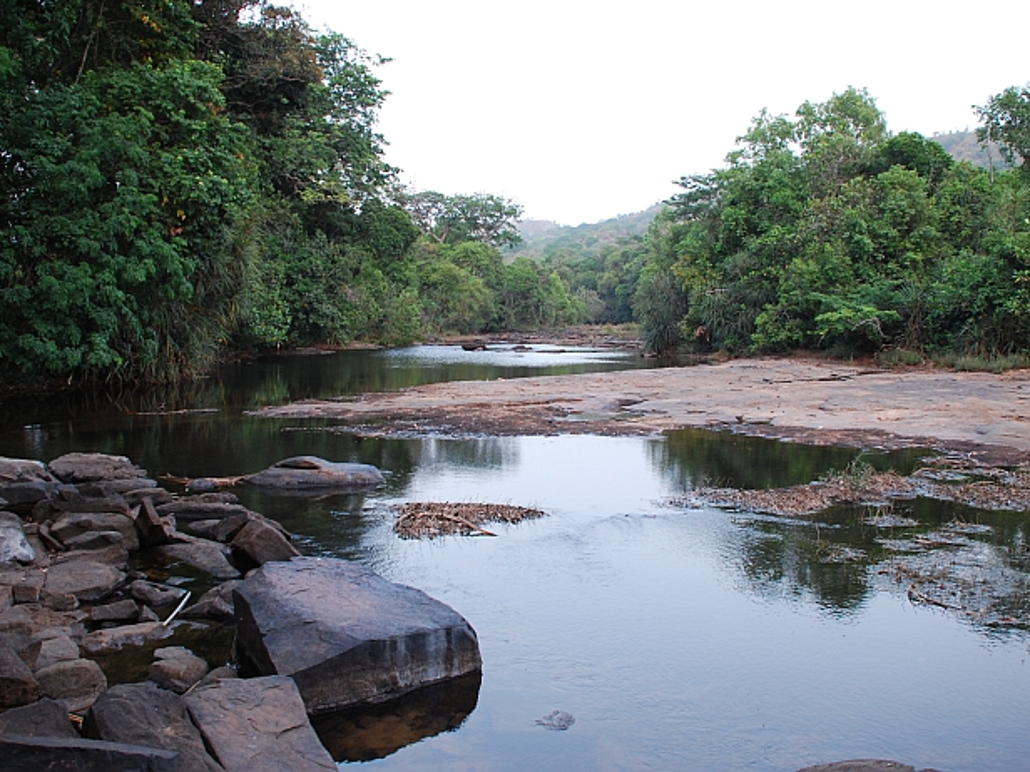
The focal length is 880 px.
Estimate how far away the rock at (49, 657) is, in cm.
543.8
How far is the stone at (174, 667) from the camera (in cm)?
530.1
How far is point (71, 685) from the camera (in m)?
5.020
